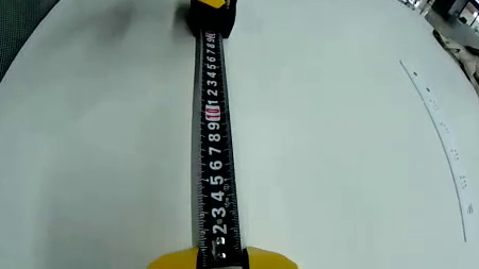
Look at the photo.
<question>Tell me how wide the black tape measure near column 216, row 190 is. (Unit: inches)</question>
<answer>Just about 1.0 in.</answer>
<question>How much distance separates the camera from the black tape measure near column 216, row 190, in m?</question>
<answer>0.130 m or so.</answer>
